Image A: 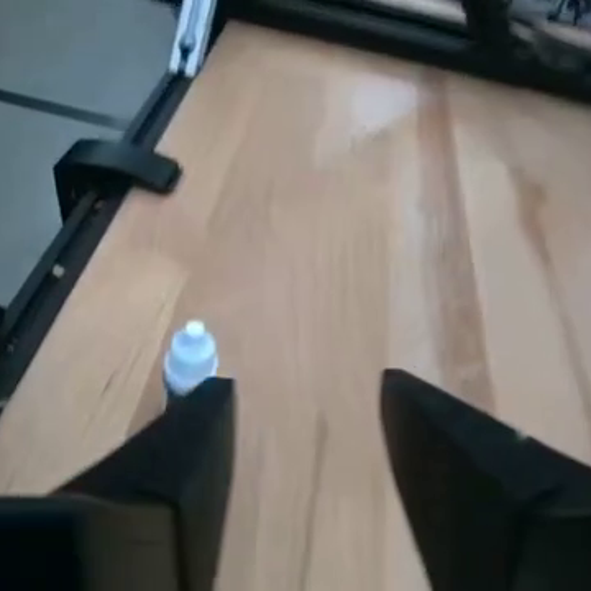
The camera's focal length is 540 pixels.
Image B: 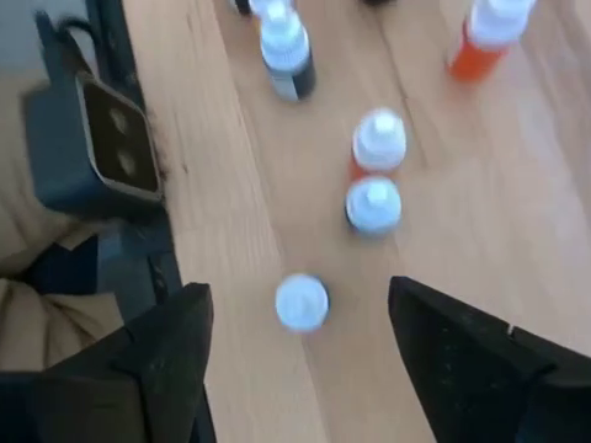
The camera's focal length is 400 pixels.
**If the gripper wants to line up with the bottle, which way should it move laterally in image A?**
left

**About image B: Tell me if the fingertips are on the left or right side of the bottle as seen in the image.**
left

